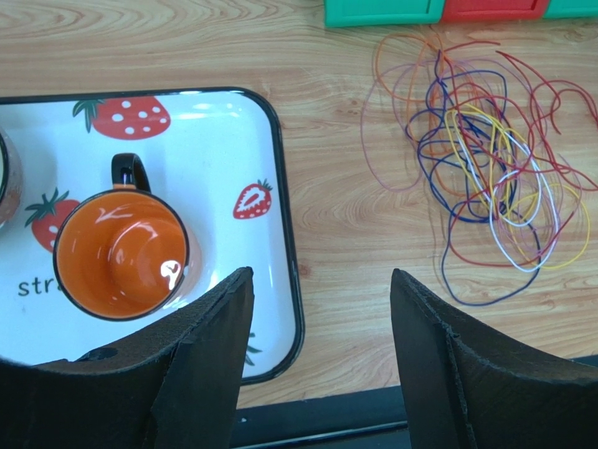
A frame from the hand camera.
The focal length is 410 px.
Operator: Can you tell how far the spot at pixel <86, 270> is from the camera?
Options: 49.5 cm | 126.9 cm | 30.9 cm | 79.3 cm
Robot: 30.9 cm
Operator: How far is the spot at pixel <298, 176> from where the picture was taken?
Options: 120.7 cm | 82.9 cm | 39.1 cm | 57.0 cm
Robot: 39.1 cm
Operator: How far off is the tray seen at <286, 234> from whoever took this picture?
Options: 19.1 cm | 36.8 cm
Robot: 36.8 cm
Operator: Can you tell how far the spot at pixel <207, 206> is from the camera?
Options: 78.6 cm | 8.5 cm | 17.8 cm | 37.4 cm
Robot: 37.4 cm
